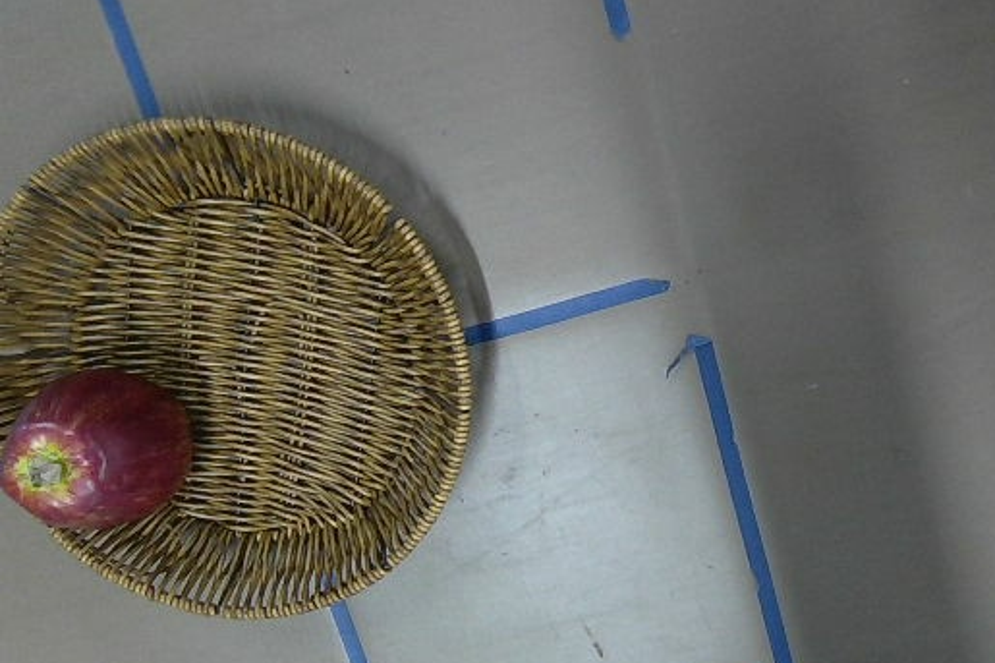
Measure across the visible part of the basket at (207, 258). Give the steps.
True span ≈ 24.9 cm
Opposite edges: (235, 122), (235, 615)
Apparent span = 615 - 122 = 493 px
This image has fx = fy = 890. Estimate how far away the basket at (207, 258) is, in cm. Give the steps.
Distance = focal length × true span / apparent span = 890 × 24.9 / 493 = 45.0 cm
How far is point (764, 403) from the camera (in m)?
0.471
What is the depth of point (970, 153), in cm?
44.2
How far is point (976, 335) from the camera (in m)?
0.461
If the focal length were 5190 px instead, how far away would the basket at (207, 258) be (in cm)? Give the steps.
Distance = focal length × true span / apparent span = 5190 × 24.9 / 493 = 262.1 cm
